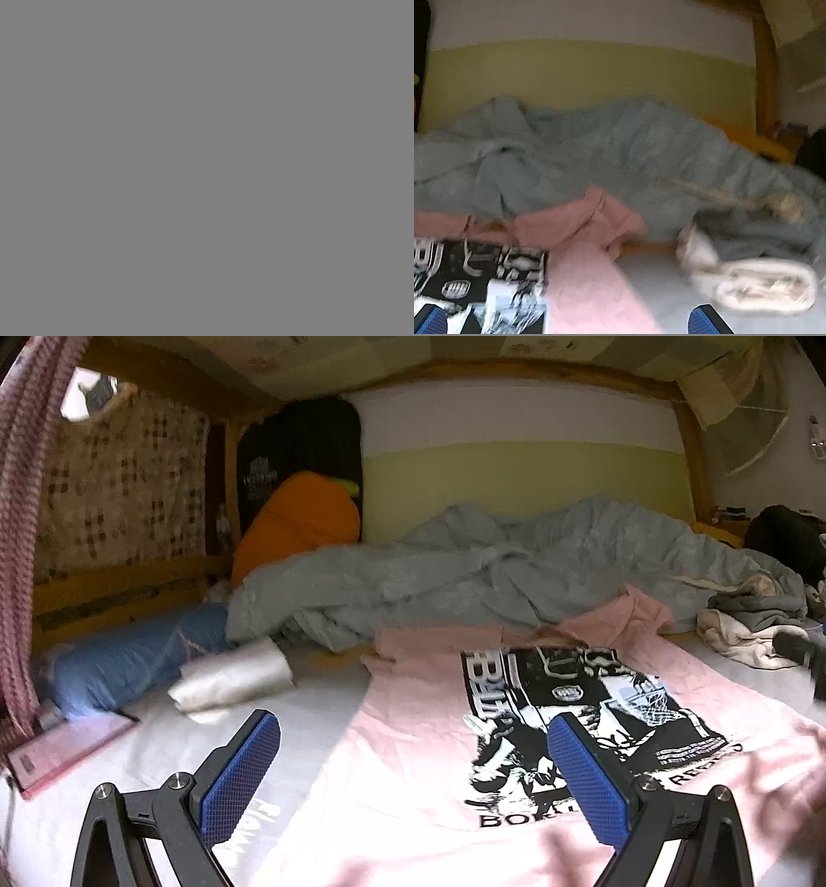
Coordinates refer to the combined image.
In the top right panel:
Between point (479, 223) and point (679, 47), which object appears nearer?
point (479, 223)

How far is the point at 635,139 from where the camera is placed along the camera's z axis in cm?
81.1

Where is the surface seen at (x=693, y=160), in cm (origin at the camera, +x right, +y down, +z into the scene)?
(18.2, -2.0, 70.1)

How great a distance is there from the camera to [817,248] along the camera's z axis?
0.310m

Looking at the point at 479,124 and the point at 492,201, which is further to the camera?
the point at 479,124

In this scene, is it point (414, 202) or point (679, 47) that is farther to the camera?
point (679, 47)

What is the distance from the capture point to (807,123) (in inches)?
38.69

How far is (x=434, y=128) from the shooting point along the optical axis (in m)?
0.941

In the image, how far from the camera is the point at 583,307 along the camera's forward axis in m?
0.278

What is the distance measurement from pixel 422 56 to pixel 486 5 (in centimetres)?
31.7

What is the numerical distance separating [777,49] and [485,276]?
4.268 feet

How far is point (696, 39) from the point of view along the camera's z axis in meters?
1.141

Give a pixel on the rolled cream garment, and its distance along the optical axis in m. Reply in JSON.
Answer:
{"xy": [763, 286], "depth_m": 0.302}

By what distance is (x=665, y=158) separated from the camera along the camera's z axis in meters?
0.741

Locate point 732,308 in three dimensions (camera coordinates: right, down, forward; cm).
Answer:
(13.8, 15.7, 29.5)

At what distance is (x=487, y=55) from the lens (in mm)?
967

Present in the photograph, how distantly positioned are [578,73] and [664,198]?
0.678 meters

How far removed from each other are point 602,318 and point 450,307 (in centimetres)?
16.7
